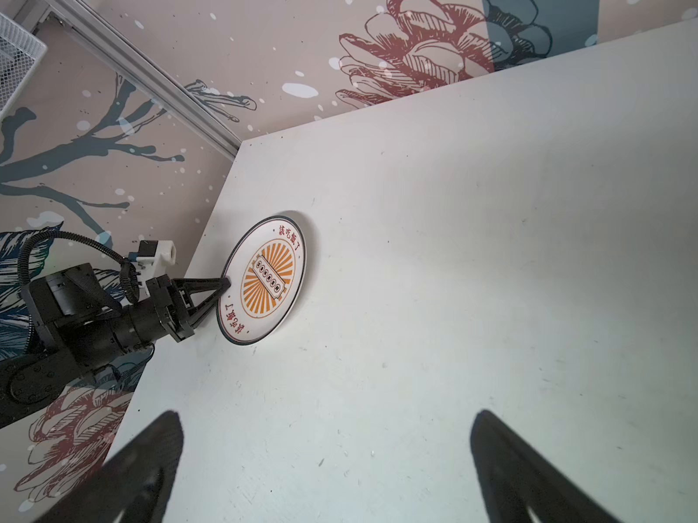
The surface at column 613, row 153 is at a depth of 245 mm.
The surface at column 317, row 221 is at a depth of 405 mm.
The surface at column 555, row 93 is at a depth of 287 mm.
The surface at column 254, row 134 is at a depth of 625 mm.
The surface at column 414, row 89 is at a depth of 404 mm.
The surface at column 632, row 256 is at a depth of 217 mm.
